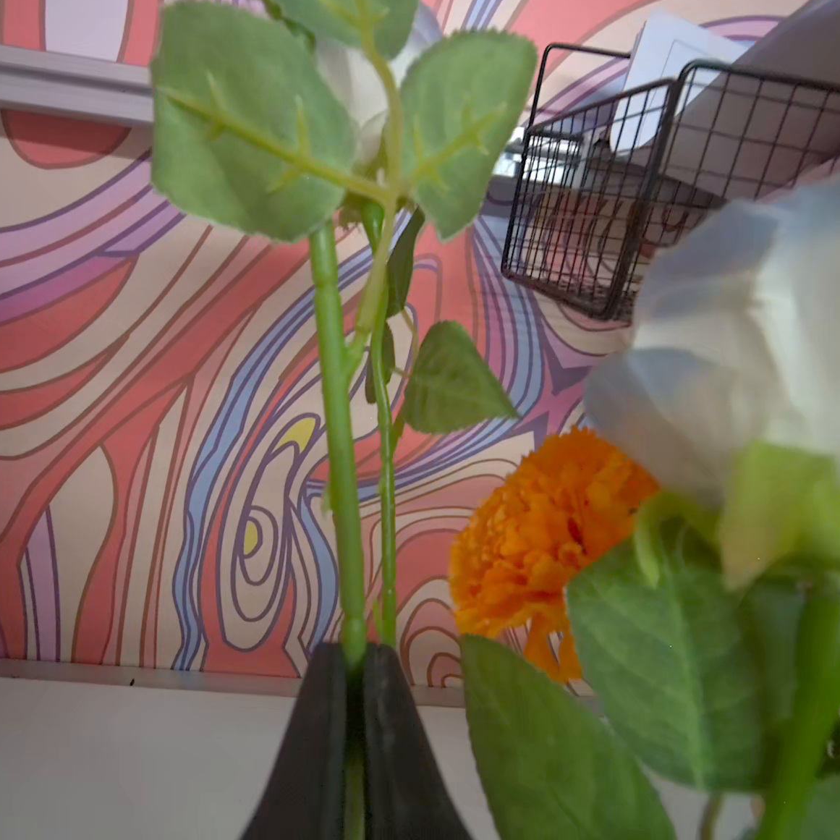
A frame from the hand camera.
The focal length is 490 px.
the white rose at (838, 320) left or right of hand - Right.
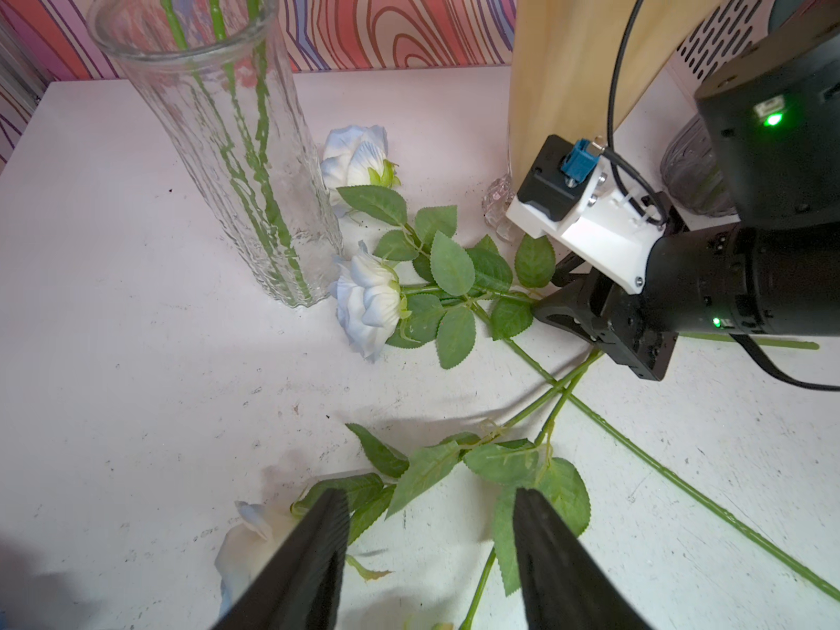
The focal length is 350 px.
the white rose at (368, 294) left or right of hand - Left.
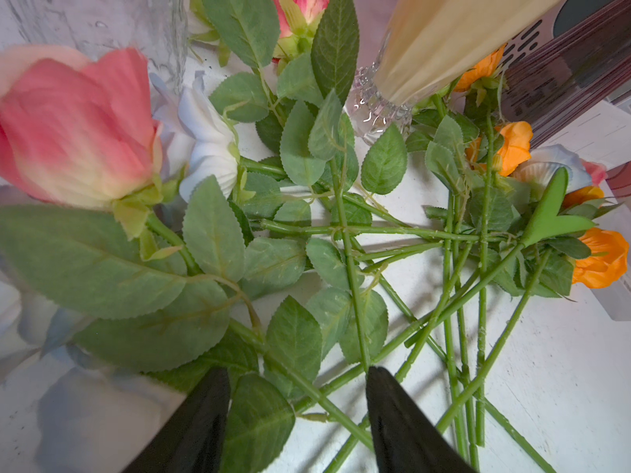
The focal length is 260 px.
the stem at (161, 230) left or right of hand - Left.
